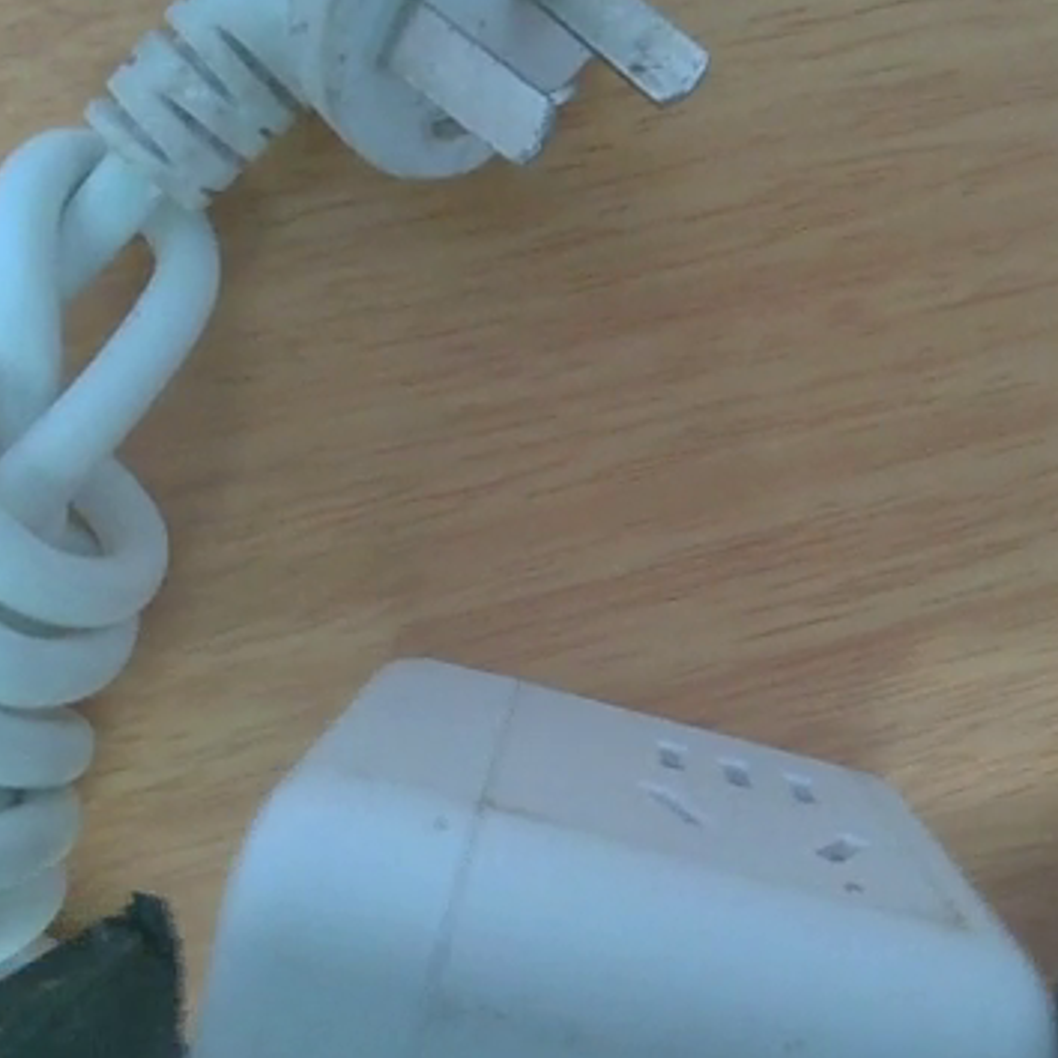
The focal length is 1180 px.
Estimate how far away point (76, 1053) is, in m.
0.077
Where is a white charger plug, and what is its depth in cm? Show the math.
Location: (599, 999)
Endpoints: (207, 978), (1038, 978)
Apparent span = 1038 - 207 = 831 px
True span ≈ 5.5 cm
Depth = focal length · true span / apparent span = 1180 · 5.5 / 831 = 7.8 cm
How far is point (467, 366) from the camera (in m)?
0.126
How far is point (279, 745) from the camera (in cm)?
13.0
